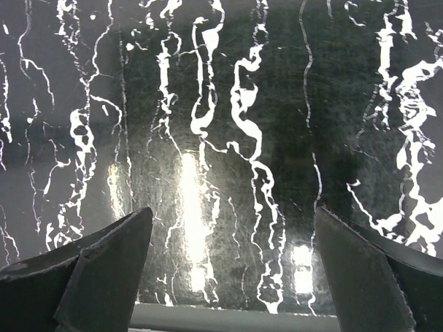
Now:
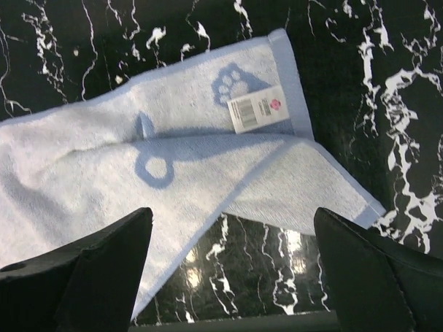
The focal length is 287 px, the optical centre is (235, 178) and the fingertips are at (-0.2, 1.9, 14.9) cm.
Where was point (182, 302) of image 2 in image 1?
[163, 283]
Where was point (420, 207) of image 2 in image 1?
[428, 214]
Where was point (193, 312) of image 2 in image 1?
[172, 295]
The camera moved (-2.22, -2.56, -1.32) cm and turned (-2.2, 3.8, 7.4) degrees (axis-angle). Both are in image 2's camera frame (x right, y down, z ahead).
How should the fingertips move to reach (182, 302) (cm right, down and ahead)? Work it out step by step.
In image 1: (163, 283)
Lens distortion: small
Corrected for the turn = (163, 283) rotated by (2.2, -3.8, -7.4) degrees = (157, 282)
Disparity in x = 157 − 182 = -25 px
Pixels from centre = 157 − 235 = -78 px
Depth = (focal length × move right − pixels from centre × move ahead) / disparity = (287 × (-2.22) − (-78) × (-1.32)) / (-25) = (-637.14 − 102.96) / (-25) = -740.1 / (-25) = 29.6 cm
Right of the camera = (x − centre x) × depth / focal length = (182 − 235) × 29.6 / 287 = -5.5 cm
Down from the camera = (y − centre y) × depth / focal length = (302 − 178) × 29.6 / 287 = 12.8 cm
Offset = (right, down, depth) − fingertips = (-5.5, 12.8, 29.6) − (-0.2, 1.9, 14.9) = (-5.3, 10.9, 14.7) cm
Between the fingers? no
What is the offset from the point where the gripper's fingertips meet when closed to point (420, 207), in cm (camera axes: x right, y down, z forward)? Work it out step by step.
In image 1: (428, 214)
Lens distortion: small
Corrected for the turn = (428, 214) rotated by (2.2, -3.8, -7.4) degrees = (403, 179)
Disparity in y = 179 − 207 = -28 px
Pixels from centre = 179 − 178 = 1 px
Depth = (focal length × move down − pixels from centre × move ahead) / disparity = (287 × (-2.56) − 1 × (-1.32)) / (-28) = (-734.72 − (-1.32)) / (-28) = -733.4 / (-28) = 26.2 cm
Right of the camera ≈ 17.1 cm
Down from the camera ≈ 2.7 cm
Offset = (right, down, depth) − fingertips = (17.1, 2.7, 26.2) − (-0.2, 1.9, 14.9) = (17.3, 0.8, 11.3) cm
Between the fingers? no
